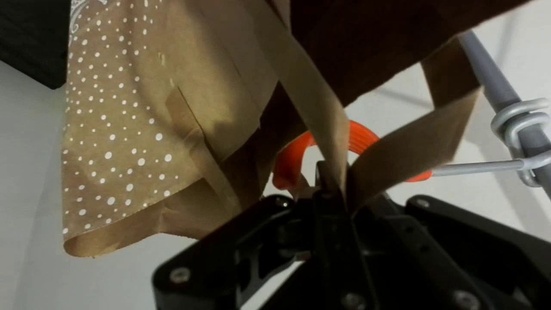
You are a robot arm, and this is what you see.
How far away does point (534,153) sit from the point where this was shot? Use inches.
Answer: 12.7 inches.
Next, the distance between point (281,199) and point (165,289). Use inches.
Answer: 2.2 inches.
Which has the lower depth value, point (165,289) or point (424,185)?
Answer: Point (165,289).
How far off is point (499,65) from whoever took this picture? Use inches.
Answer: 20.6 inches.
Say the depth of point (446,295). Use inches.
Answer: 2.8 inches.
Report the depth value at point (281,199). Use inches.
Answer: 4.9 inches.
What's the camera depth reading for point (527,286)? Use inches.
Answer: 3.6 inches.
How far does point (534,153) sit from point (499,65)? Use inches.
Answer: 10.6 inches.
